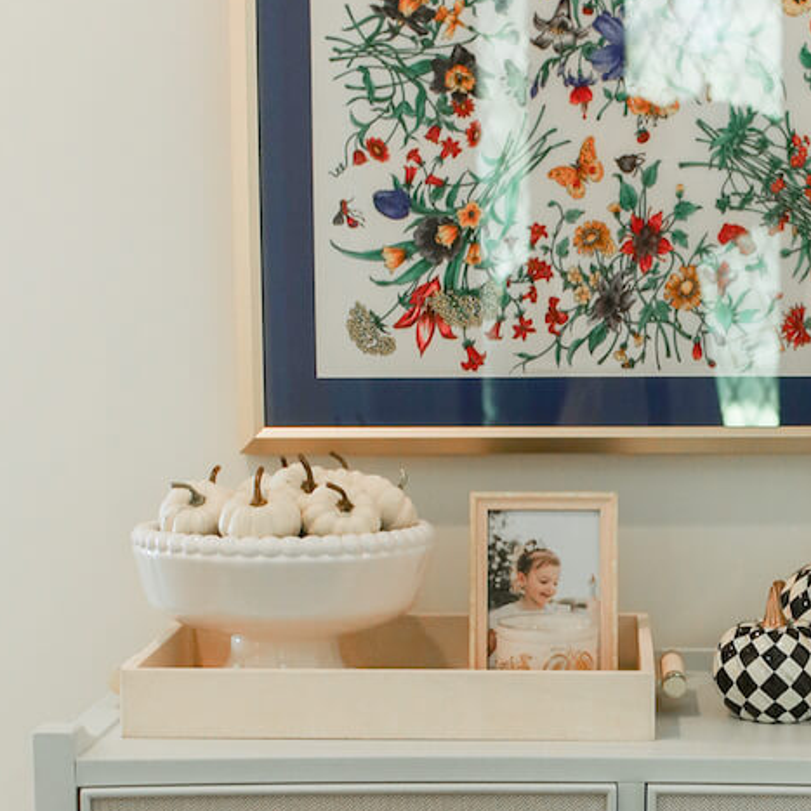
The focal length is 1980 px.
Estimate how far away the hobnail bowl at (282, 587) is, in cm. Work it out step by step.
Opposite edges: (133, 551), (429, 549)
Physical span ≈ 27.2 cm
Span in the image = √((429 - 133)² + (551 - 549)²) = 296 px
Distance from the camera = focal length · physical span / span in the image = 1980 · 27.2 / 296 = 181.9 cm
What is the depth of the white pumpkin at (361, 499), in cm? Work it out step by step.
Opposite edges: (339, 455), (339, 534)
Physical span ≈ 7.6 cm
Span in the image = 534 - 455 = 79 px
Distance from the camera = focal length · physical span / span in the image = 1980 · 7.6 / 79 = 190.5 cm
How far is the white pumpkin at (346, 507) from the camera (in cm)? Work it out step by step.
Opposite edges: (302, 513), (379, 513)
Physical span ≈ 7.2 cm
Span in the image = 379 - 302 = 77 px
Distance from the camera = focal length · physical span / span in the image = 1980 · 7.2 / 77 = 185.1 cm
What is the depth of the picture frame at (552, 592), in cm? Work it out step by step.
Opposite edges: (541, 493), (541, 671)
Physical span ≈ 17.3 cm
Span in the image = 671 - 493 = 178 px
Distance from the camera = focal length · physical span / span in the image = 1980 · 17.3 / 178 = 192.4 cm
